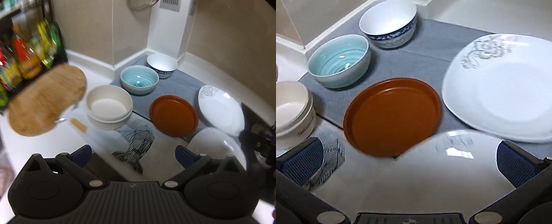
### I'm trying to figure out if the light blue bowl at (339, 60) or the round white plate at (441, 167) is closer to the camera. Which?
the round white plate

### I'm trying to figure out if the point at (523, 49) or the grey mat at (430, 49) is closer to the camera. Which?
the point at (523, 49)

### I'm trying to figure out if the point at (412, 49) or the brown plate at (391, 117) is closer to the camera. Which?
the brown plate at (391, 117)

